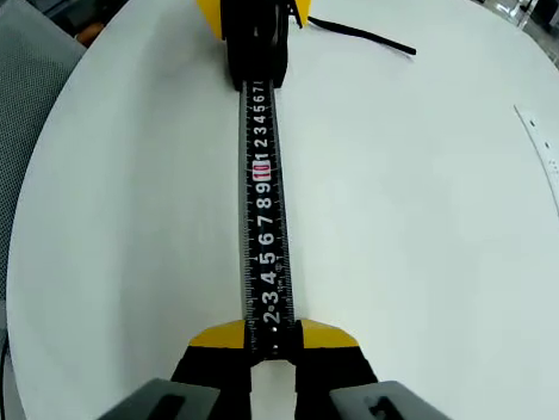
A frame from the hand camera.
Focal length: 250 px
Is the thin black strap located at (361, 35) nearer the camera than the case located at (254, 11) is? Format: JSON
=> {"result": false}
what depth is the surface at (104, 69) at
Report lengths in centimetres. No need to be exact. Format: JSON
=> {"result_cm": 21}
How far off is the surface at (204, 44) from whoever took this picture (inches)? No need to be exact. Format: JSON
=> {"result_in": 8}
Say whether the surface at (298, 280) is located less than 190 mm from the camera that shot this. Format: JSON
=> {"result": true}
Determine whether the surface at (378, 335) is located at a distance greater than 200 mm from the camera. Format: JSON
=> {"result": false}
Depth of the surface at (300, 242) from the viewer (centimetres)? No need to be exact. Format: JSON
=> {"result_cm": 14}
